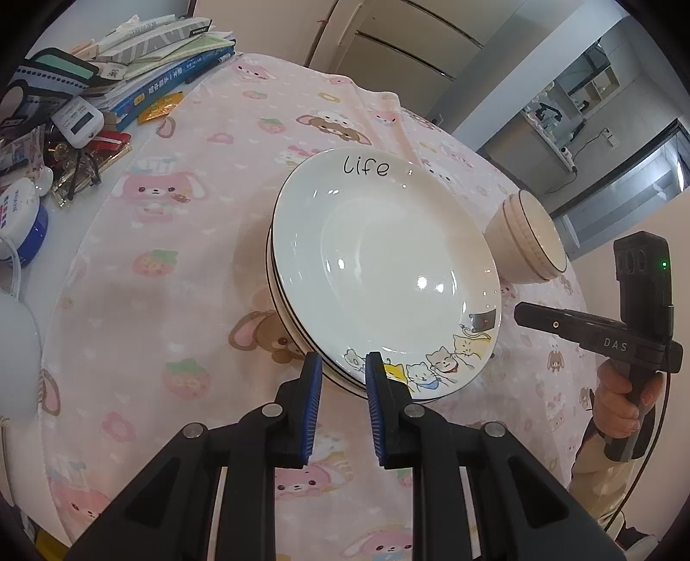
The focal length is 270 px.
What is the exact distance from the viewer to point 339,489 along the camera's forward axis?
14.6 centimetres

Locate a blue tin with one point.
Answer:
(21, 224)

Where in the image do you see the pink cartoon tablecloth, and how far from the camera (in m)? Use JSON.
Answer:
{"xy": [172, 267], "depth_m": 0.154}

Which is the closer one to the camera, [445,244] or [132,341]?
[132,341]

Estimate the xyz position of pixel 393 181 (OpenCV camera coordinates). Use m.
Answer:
(0.044, -0.101, 0.225)

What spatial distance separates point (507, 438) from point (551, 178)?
2263mm

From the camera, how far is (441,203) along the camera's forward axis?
0.767 feet

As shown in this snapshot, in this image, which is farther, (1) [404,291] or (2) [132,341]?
(1) [404,291]

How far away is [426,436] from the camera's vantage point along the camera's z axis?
0.217ft

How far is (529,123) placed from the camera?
1.055 m

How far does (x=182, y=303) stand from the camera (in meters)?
0.150

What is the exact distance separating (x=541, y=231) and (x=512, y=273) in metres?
0.065

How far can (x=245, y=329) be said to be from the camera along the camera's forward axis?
163mm

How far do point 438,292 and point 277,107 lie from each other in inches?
11.16

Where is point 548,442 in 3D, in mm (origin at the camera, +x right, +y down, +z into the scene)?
(296, 219, 252)

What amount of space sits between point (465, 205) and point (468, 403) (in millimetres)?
269

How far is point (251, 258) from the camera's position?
18.2 cm

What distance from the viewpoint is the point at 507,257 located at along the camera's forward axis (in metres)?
0.265

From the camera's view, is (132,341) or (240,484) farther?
(132,341)
